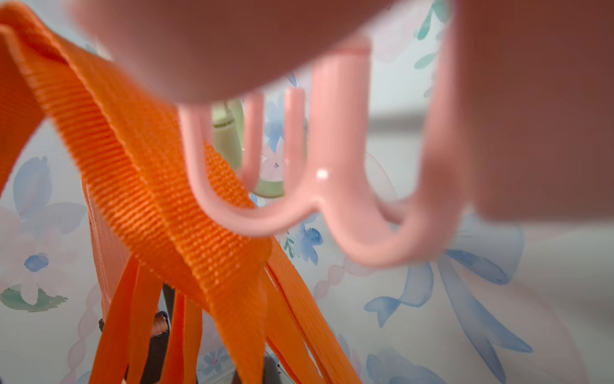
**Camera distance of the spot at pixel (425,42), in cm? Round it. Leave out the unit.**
30

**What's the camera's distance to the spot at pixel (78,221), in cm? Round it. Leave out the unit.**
42

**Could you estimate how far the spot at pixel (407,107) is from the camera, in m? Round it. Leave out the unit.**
0.32

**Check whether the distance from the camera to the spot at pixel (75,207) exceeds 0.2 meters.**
Yes

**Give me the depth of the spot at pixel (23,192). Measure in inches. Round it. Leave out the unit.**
15

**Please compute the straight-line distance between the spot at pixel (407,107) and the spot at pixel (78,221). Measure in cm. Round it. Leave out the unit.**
51

